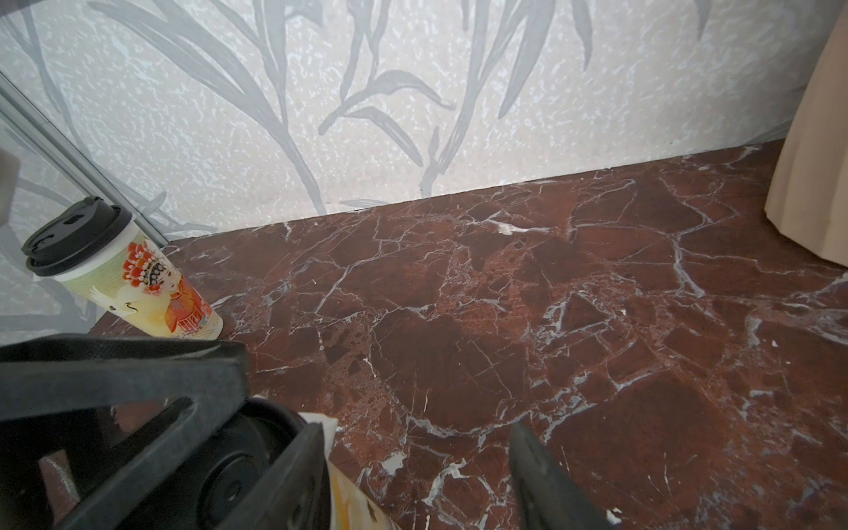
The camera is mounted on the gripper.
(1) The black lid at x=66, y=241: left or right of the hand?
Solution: left
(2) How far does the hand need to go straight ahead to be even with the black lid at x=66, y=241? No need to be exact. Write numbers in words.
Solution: seven inches
